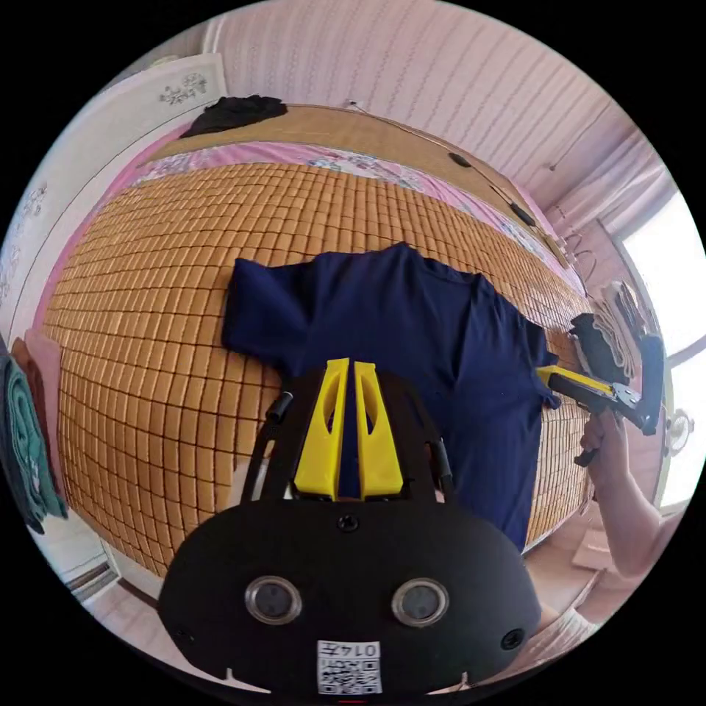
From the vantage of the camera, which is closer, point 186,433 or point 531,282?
point 186,433

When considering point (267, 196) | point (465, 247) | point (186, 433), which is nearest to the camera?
point (186, 433)

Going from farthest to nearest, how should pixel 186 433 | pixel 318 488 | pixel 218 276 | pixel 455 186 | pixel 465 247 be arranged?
pixel 455 186 → pixel 465 247 → pixel 218 276 → pixel 186 433 → pixel 318 488

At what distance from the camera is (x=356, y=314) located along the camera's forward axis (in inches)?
12.30

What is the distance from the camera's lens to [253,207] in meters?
0.335

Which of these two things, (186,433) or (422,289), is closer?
(186,433)

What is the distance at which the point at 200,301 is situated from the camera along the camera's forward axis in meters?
0.261

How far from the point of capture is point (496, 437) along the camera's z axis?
32.2 cm

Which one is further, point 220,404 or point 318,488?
point 220,404

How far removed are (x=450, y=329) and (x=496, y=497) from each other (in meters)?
0.341

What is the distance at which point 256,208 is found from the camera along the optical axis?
336mm

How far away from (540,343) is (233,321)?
0.670 meters

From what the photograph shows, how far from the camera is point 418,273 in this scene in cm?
36.1

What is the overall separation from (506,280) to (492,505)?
1.815ft

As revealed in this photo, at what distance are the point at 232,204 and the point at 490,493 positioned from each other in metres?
0.785

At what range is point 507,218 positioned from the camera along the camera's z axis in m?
0.634

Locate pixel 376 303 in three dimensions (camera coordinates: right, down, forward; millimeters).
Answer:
(35, -91, 327)

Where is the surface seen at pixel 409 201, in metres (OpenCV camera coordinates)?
(0.147, -0.433, 0.457)

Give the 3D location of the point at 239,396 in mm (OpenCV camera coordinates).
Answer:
(-152, 49, 244)

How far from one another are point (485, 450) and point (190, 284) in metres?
0.585

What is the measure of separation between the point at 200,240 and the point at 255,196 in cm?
16.7

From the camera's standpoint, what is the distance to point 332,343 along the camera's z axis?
0.291 metres

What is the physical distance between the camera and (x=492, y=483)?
0.296m
